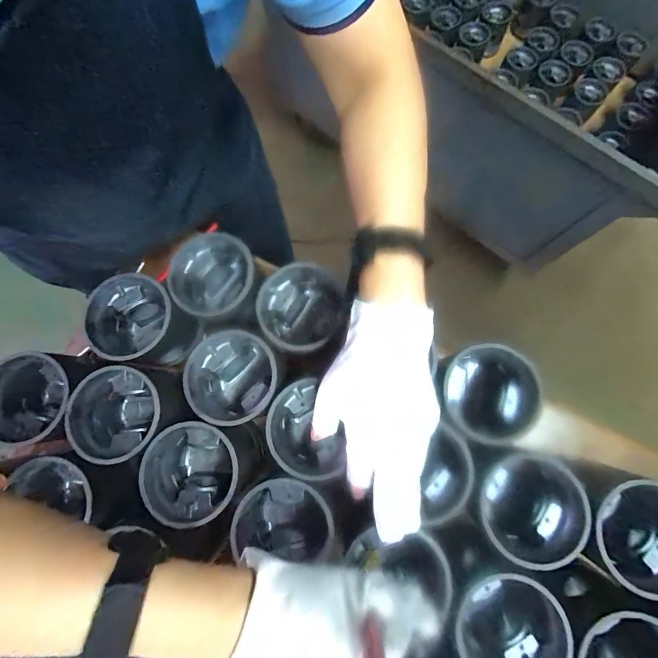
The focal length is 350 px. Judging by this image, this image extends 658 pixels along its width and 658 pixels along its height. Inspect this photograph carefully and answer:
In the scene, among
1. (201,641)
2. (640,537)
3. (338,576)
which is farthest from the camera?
(640,537)

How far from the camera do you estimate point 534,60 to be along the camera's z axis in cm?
99.3

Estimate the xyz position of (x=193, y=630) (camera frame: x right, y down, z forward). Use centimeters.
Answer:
(-7.8, 17.4, 21.0)

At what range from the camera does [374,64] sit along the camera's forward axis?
0.876ft

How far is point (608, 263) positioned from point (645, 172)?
1.143 metres

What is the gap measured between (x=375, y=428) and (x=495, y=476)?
134 mm

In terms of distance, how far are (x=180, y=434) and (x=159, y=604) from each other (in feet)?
0.606

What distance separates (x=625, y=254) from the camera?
1490 millimetres

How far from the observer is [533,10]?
107.2 centimetres

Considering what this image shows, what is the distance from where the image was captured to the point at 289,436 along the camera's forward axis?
1.271 feet

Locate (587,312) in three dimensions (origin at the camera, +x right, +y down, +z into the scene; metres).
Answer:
(1.266, -0.080, 1.656)

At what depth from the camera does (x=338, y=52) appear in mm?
268

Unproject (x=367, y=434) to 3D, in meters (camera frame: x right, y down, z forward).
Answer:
(0.032, 0.086, 0.287)

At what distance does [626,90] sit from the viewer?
3.337ft

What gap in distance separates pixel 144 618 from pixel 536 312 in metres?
2.089

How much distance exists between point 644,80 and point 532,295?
1058 mm

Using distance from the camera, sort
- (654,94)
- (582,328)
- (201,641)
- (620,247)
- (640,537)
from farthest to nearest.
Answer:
(582,328) > (620,247) > (654,94) > (640,537) > (201,641)

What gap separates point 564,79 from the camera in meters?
0.962

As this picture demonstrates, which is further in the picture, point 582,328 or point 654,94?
point 582,328

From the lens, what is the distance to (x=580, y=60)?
3.284 feet

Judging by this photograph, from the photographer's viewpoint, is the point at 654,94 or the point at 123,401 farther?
the point at 654,94

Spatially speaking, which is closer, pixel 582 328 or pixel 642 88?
pixel 642 88

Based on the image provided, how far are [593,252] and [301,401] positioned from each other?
6.043 ft
